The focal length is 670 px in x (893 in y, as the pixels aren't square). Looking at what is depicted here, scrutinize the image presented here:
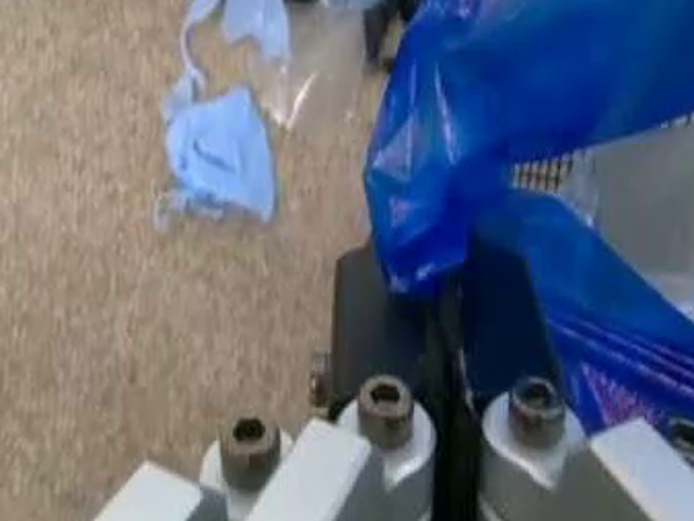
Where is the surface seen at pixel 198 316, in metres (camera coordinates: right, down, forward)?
(-0.067, 0.019, 0.305)

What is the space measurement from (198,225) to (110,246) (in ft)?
0.134

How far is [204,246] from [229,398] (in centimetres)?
5.7

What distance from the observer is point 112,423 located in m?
0.277

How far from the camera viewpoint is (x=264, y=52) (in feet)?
1.156

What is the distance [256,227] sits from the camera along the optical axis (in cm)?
32.9

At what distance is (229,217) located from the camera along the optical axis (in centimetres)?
32.6

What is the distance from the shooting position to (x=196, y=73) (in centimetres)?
34.5

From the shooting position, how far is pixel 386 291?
0.120 m

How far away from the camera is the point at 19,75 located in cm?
31.3

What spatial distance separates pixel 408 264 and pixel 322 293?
212mm

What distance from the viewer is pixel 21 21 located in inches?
12.70

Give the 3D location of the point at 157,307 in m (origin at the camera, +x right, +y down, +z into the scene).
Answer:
(-0.084, 0.016, 0.299)

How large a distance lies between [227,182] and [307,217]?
1.70 inches

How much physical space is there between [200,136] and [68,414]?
116mm

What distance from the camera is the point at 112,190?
0.310 meters

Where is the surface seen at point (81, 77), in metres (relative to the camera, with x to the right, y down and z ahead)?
(-0.129, -0.067, 0.324)
